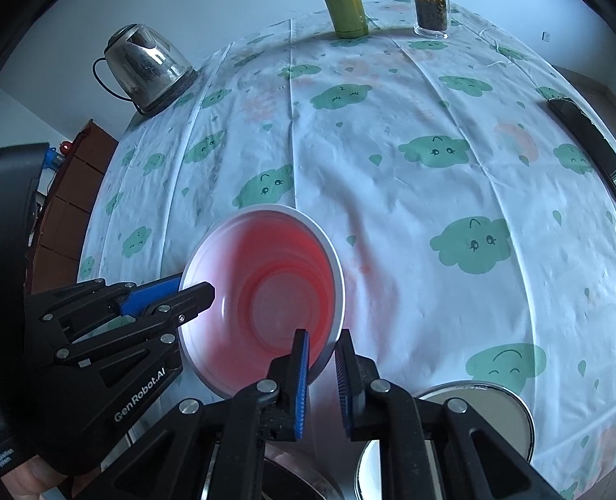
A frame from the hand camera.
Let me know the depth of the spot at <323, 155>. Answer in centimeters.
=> about 22.7 centimeters
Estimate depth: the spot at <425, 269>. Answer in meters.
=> about 0.165 meters
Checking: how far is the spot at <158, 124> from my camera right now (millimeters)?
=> about 411 millimeters
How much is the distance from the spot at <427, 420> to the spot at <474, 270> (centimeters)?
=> about 12.9 centimeters
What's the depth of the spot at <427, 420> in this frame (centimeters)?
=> about 6.0 centimeters
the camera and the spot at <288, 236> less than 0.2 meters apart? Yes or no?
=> yes
